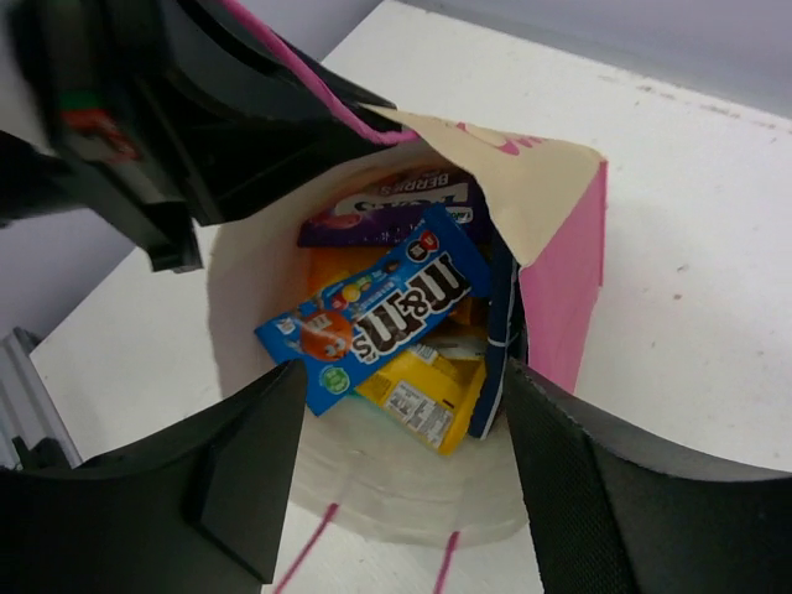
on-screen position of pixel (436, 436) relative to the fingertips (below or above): Below
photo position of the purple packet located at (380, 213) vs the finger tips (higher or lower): Higher
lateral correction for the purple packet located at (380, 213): Left
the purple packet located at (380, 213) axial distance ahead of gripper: 6 in
